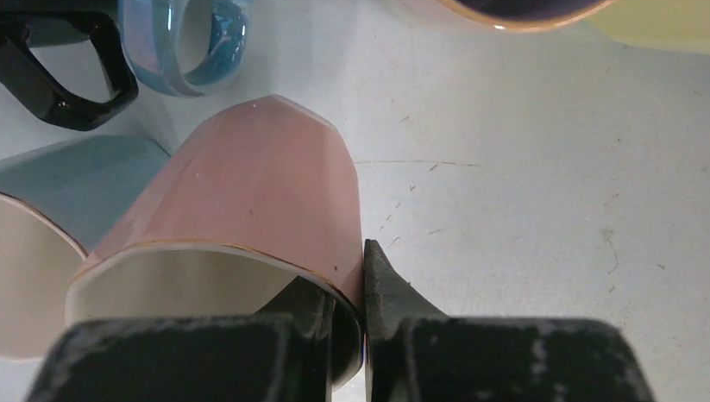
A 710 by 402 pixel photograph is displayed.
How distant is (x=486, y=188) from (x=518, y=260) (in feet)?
0.215

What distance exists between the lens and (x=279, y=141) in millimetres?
130

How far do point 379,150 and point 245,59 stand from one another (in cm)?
9.6

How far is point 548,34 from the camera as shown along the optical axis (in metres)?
0.208

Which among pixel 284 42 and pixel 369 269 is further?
pixel 284 42

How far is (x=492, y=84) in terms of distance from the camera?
22.0 centimetres

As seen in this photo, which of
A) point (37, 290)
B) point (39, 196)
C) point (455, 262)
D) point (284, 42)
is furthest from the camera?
point (455, 262)

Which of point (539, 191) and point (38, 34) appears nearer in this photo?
point (38, 34)

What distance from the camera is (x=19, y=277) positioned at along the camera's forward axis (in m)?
0.152

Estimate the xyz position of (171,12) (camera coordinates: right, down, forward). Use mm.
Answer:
(-56, -58, 114)

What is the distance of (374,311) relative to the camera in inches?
3.08

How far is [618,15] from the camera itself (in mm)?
158

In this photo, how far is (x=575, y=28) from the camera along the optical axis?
206 mm

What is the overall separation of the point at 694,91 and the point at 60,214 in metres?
0.332

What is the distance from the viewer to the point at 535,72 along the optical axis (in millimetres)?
216

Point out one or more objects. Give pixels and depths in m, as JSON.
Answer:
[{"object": "pink mug", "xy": [259, 184], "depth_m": 0.107}, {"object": "black mug handle", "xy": [73, 76], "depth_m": 0.220}, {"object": "light blue mug", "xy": [73, 171], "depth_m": 0.158}, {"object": "blue patterned handle", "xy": [194, 46], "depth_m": 0.180}]

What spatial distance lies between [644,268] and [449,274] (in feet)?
0.480

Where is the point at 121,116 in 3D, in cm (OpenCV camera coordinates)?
(-14.5, -5.2, 23.0)
